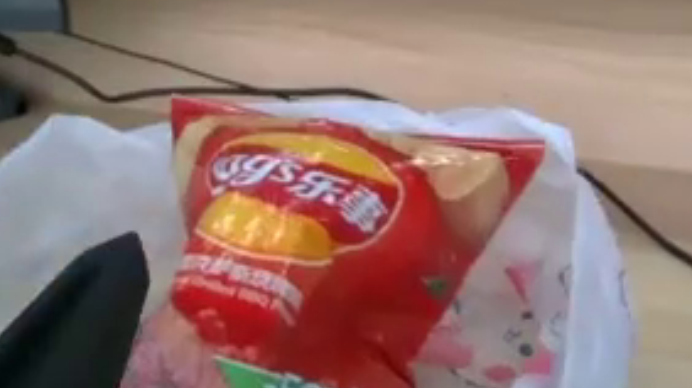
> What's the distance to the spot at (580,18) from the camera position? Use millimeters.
I'd say 584 millimeters.
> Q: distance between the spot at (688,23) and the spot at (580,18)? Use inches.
Roughly 2.9 inches in a straight line.
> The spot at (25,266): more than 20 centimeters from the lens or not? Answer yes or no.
Yes
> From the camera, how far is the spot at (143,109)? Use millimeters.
712 millimeters.
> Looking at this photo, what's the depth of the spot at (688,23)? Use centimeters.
Approximately 56.2 centimeters.
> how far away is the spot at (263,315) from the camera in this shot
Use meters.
Approximately 0.240 meters.
